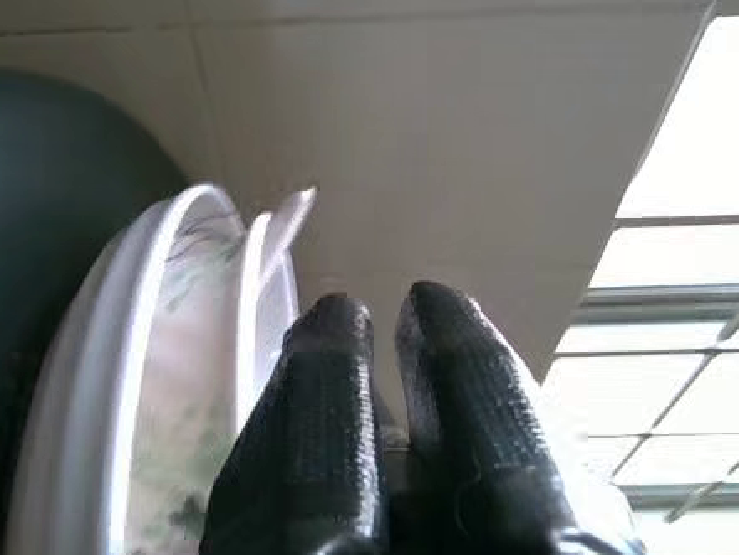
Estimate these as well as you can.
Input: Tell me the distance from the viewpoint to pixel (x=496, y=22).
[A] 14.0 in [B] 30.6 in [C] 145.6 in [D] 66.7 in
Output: [A] 14.0 in
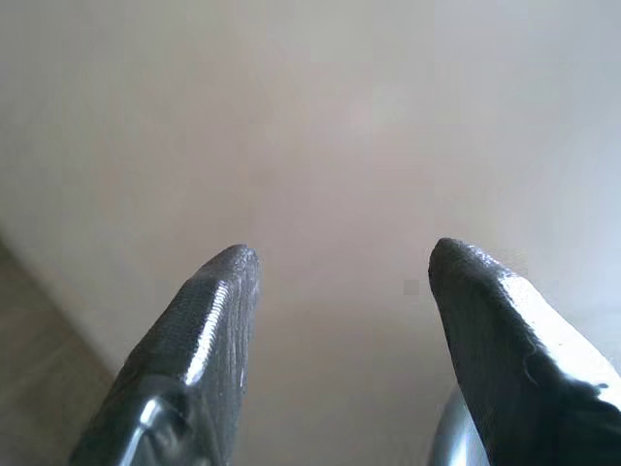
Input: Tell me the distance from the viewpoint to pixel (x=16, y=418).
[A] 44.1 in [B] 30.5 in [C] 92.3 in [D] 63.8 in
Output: [B] 30.5 in
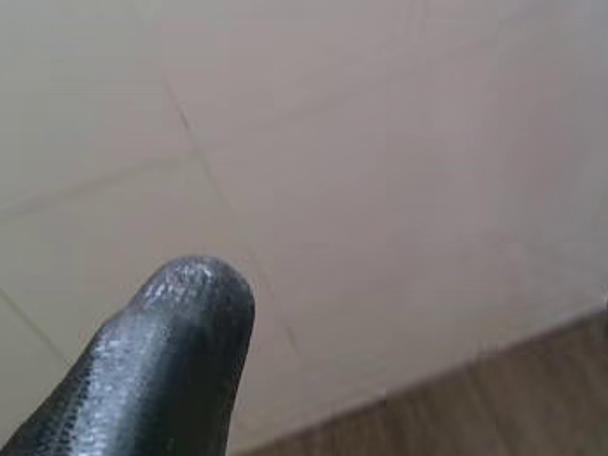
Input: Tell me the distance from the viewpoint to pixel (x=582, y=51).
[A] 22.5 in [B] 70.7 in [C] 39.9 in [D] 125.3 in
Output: [A] 22.5 in
